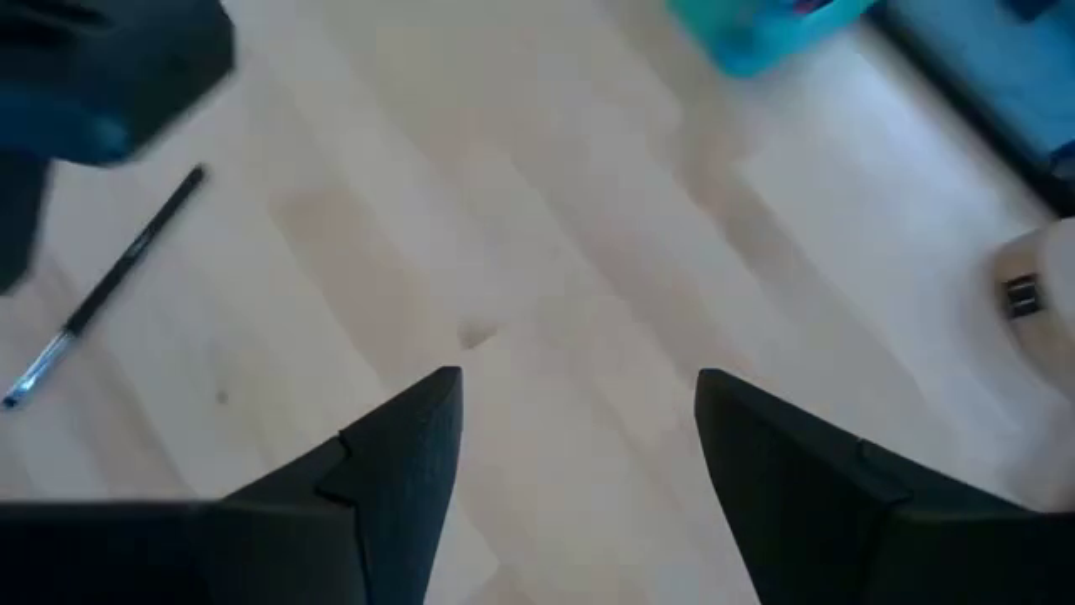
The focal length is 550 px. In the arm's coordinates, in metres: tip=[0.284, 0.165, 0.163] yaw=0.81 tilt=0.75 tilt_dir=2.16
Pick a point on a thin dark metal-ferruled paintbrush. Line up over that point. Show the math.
Thin dark metal-ferruled paintbrush: pixel (79, 320)
Going straight down, the gripper lands at: (483, 462)
Gap right in the image ≈ -0.194 m
Gap up in the image ≈ 0.060 m
Image right, in the arm's axes = (cos(yaw), sin(yaw)) = (cos(0.81), sin(0.81)) = (0.689, 0.724)
Image up, in the arm's axes = (-sin(yaw), cos(yaw)) = (-0.724, 0.689)
Move = gap right × image right + gap up × image up = -0.194 × (0.689, 0.724) + 0.060 × (-0.724, 0.689) = (-0.177, -0.099) m
Target = tip + move = (0.284, 0.165) + (-0.177, -0.099) = (0.107, 0.066) m
Distance to move = √((-0.177)² + (-0.099)²) = 0.203 m
Lined up before moving (within 0.02 m)? 0.203 ≥ 0.02, so no
